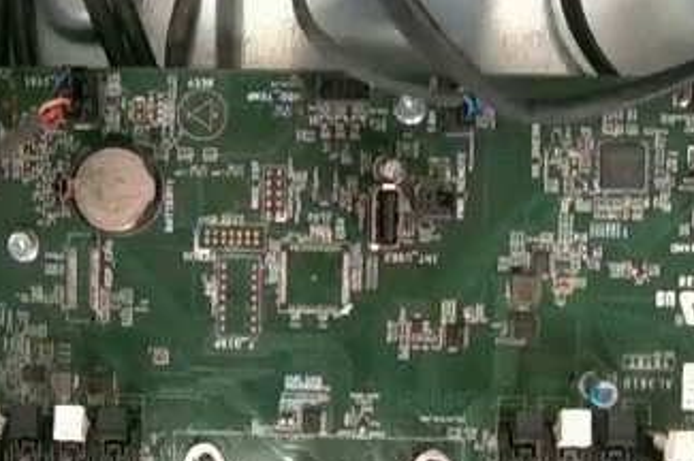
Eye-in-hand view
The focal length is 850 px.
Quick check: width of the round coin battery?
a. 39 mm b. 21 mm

b

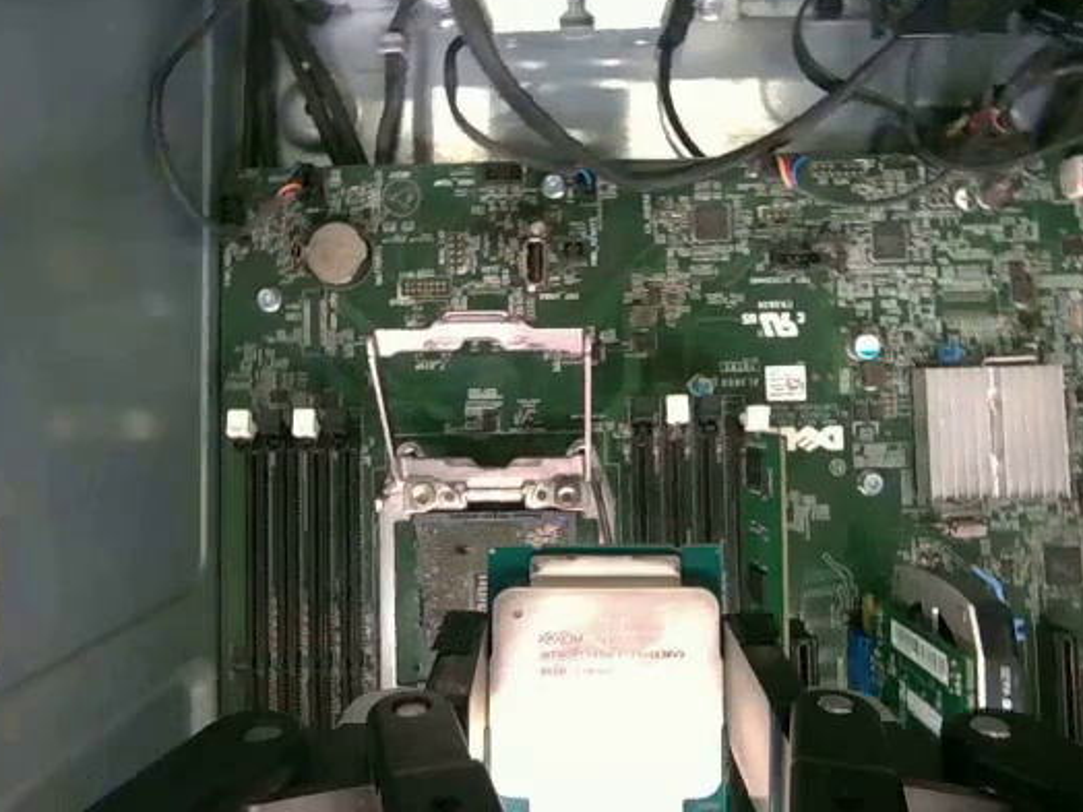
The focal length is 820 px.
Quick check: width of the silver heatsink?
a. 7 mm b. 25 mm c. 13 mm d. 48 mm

d

